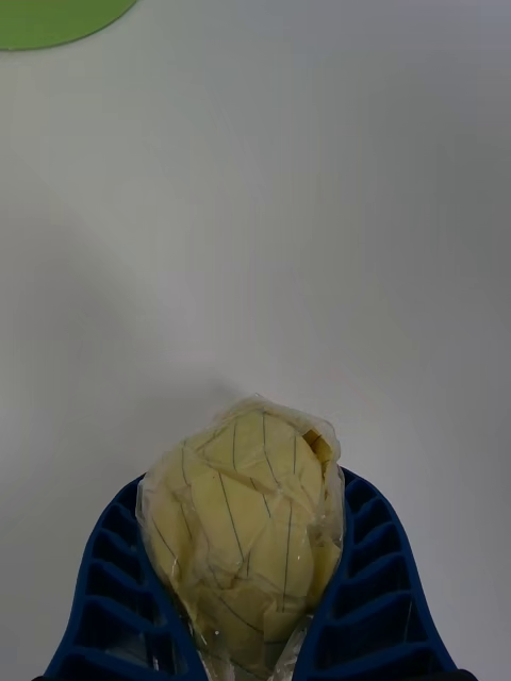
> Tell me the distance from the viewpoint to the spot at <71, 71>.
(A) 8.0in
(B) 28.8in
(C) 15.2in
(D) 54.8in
(A)
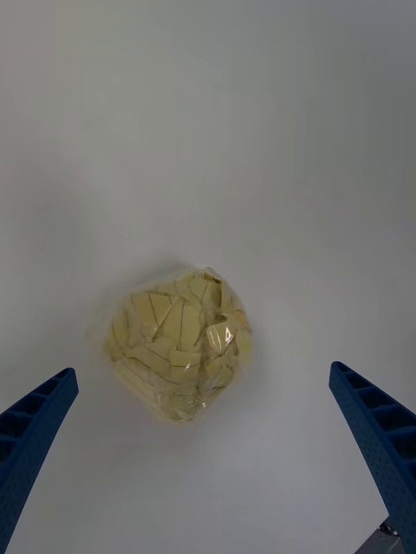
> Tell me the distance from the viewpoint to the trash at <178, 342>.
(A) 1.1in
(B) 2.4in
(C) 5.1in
(C)
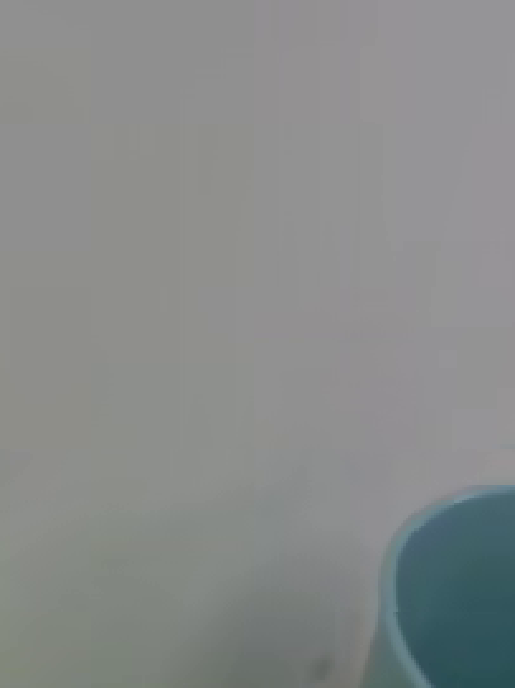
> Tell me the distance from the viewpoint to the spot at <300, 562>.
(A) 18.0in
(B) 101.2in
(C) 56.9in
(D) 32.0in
(A)
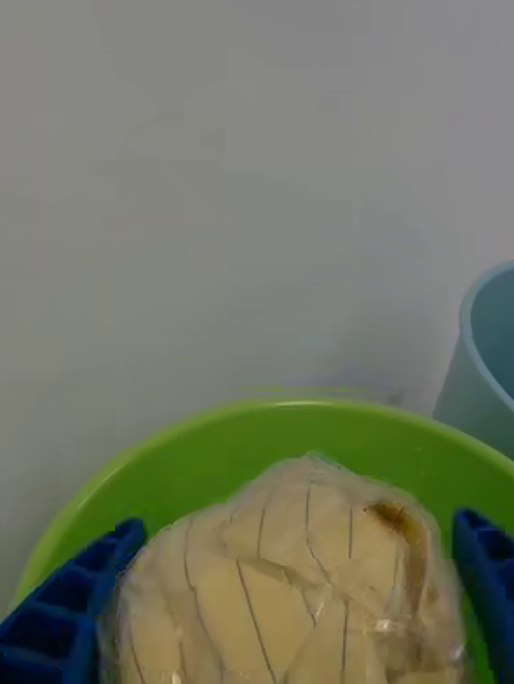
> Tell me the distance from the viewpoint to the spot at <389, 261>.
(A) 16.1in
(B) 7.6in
(A)
